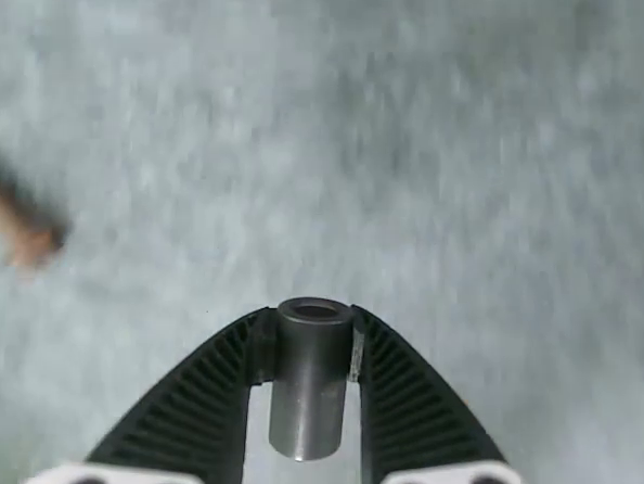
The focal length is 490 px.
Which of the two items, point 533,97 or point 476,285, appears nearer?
point 533,97

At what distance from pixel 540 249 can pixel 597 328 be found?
0.041 m

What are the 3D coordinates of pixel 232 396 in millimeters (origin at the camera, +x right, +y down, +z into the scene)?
(-18, 30, 97)

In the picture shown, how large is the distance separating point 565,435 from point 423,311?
0.084 m

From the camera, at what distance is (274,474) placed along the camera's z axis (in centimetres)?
21.6

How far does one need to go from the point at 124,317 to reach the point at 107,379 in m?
0.031

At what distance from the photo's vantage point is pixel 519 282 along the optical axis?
0.176 meters

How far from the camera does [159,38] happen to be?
0.151m

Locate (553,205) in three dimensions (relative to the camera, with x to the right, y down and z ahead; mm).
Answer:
(79, -12, 164)

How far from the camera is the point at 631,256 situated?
169mm

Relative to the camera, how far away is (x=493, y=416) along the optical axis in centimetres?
19.8

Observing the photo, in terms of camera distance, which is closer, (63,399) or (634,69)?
(634,69)

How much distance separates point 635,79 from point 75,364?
224 mm

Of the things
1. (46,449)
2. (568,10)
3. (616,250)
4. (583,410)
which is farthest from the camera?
(46,449)

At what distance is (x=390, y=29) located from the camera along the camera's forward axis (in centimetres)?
14.6

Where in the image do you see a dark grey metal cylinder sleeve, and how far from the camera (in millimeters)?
(309, 373), 117 millimeters

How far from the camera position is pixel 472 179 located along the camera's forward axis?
16.2 cm

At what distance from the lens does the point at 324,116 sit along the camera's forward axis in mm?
157
